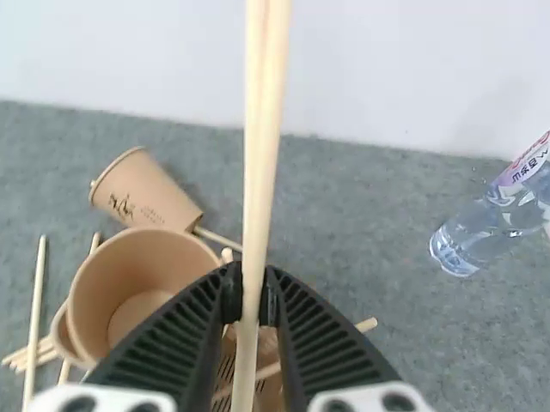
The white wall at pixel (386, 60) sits 49 cm from the camera.
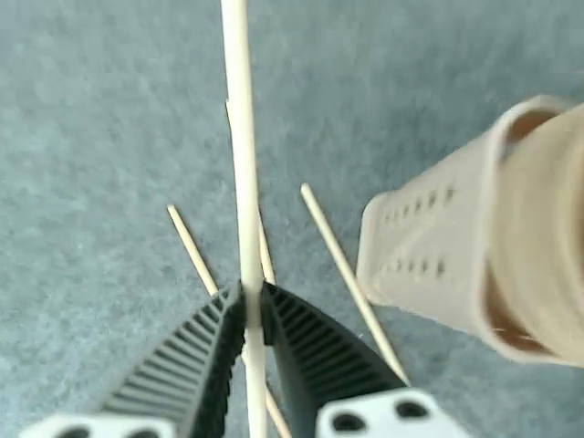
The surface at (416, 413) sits 8 cm from the camera.
